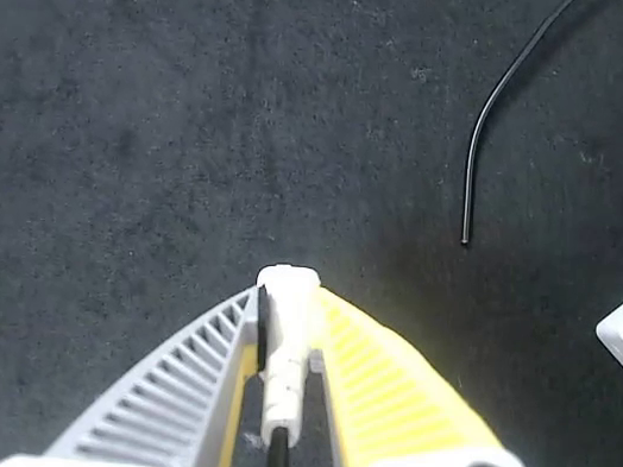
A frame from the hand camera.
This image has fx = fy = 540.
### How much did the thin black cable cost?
The photo can't show what the cable cost.

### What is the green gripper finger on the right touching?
That finger is yellow, not green; it's against a white object.

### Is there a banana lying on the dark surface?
No, there is no banana in view.

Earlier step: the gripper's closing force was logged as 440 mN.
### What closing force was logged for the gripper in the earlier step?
440 mN

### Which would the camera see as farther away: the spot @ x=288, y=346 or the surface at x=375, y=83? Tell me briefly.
The surface at x=375, y=83 is more distant.

